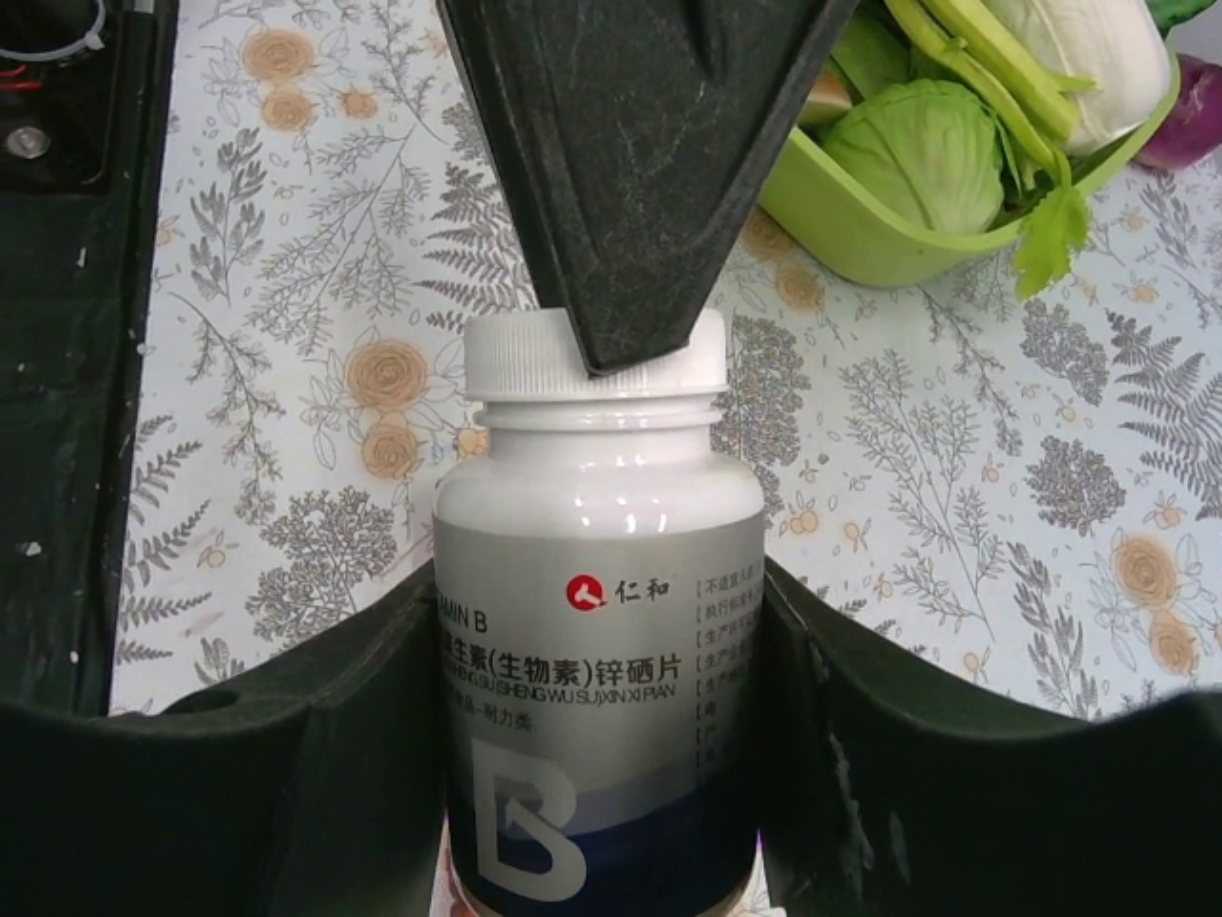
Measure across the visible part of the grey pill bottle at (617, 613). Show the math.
Physical size ≈ 4.6 cm
Edges: (438, 613), (758, 613)
Size in pixels = 758 - 438 = 320 px
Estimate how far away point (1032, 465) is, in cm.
42.6
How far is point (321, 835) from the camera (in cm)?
7.1
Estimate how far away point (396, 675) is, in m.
0.09
